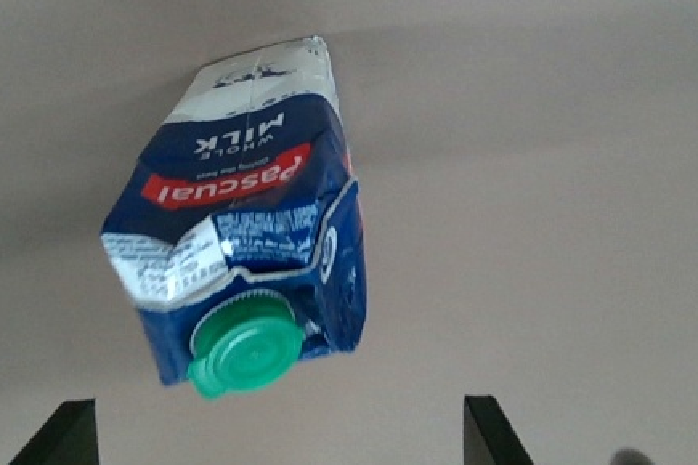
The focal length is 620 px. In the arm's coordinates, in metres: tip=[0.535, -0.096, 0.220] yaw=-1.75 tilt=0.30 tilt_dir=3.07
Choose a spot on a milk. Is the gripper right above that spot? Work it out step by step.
Milk: at (246, 260)
Going straight down, the gripper lands at: (281, 346)
Offset right in the picture ≈ -0.009 m
Offset up in the picture ≈ 0.028 m
Picture right, in the arm's axes = (cos(yaw), sin(yaw)) = (cos(-1.75), sin(-1.75)) = (-0.178, -0.984)
Picture up, in the arm's axes = (-sin(yaw), cos(yaw)) = (0.984, -0.178)
Move = offset right · picture right + offset up · picture up = -0.009 · (-0.178, -0.984) + 0.028 · (0.984, -0.178) = (0.029, 0.004) m
Goal = tip + move = (0.535, -0.096) + (0.029, 0.004) = (0.564, -0.092) m
Distance to move = √(0.029² + 0.004²) = 0.029 m
Lined up (within 0.02 m)? 0.029 ≥ 0.02, so no
